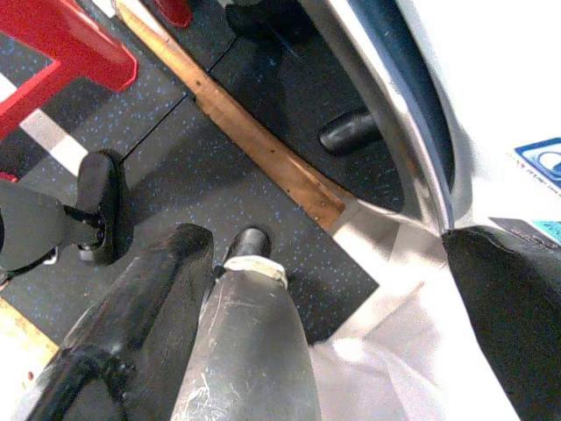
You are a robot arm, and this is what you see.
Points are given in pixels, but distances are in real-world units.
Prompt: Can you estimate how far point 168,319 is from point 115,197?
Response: 59.6 centimeters

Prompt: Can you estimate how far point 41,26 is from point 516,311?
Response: 51.1 centimeters

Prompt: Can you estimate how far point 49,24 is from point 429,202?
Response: 46.0 centimeters

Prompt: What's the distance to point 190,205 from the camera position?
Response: 61.9 centimeters

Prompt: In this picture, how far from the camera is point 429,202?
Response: 17.8 centimeters

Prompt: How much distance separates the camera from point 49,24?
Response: 40.8 centimeters

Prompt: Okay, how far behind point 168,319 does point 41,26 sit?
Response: 33.6 centimeters

